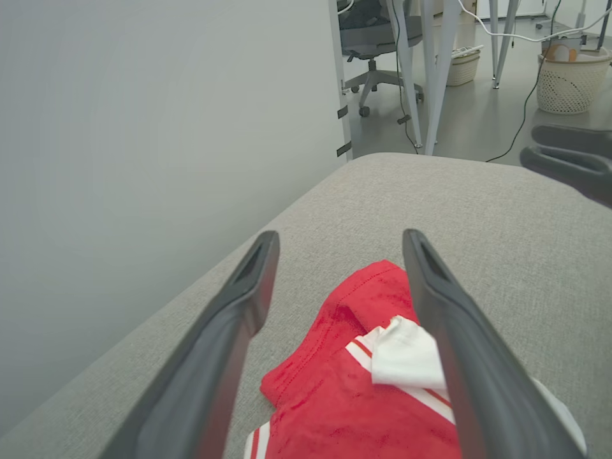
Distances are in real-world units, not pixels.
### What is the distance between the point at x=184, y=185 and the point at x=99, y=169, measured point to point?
0.120 meters.

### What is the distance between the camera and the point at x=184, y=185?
0.507 meters.

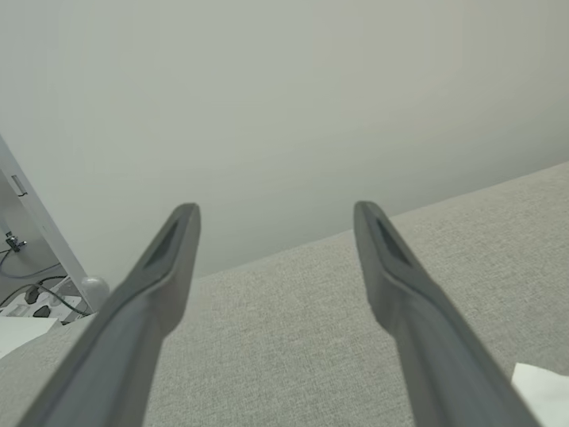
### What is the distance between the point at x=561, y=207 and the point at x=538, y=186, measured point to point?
0.049 meters.

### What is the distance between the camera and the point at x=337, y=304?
0.322 meters.

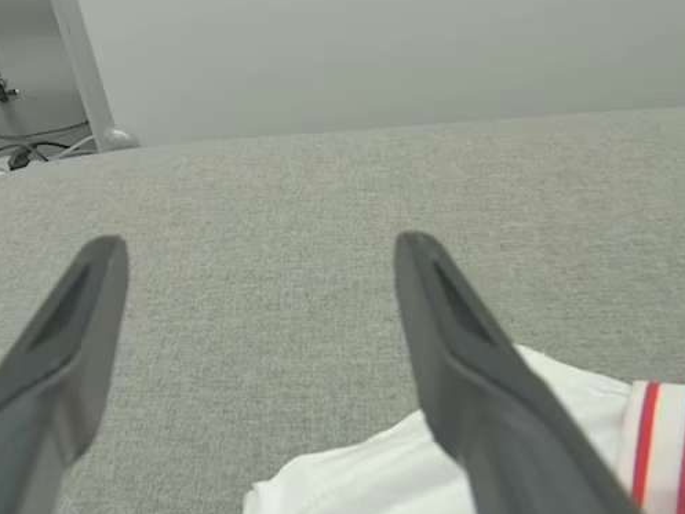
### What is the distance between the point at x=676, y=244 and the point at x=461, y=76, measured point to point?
0.353 meters.

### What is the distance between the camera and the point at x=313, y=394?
0.245 meters.

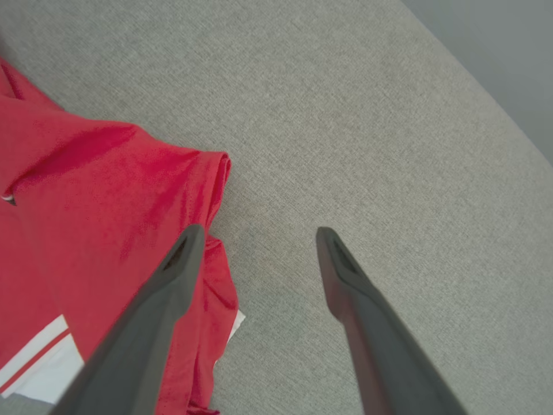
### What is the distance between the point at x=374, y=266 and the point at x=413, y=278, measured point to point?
0.035 meters.

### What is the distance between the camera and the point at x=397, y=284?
0.225 meters.

